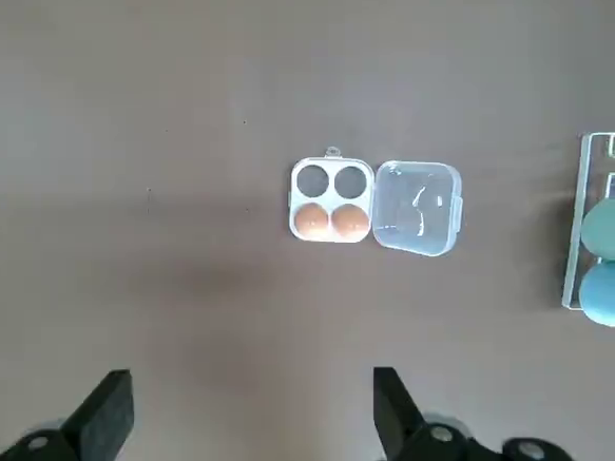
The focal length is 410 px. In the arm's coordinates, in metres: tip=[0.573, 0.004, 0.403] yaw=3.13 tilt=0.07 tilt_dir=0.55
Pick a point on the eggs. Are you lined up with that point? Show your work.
Eggs: pixel (350, 221)
Spot straight below the gripper: (291, 224)
Error right in the image ≈ 0.074 m
Error up in the image ≈ 0.007 m
Image right, in the arm's axes = (cos(yaw), sin(yaw)) = (cos(3.13), sin(3.13)) = (-1.000, 0.012)
Image up, in the arm's axes = (-sin(yaw), cos(yaw)) = (-0.012, -1.000)
Move = error right × image right + error up × image up = 0.074 × (-1.000, 0.012) + 0.007 × (-0.012, -1.000) = (-0.074, -0.006) m
New position = tip + move = (0.573, 0.004) + (-0.074, -0.006) = (0.499, -0.002) m
Length of the move = √((-0.074)² + (-0.006)²) = 0.074 m
Lined up (within 0.02 m)? 0.074 ≥ 0.02, so no
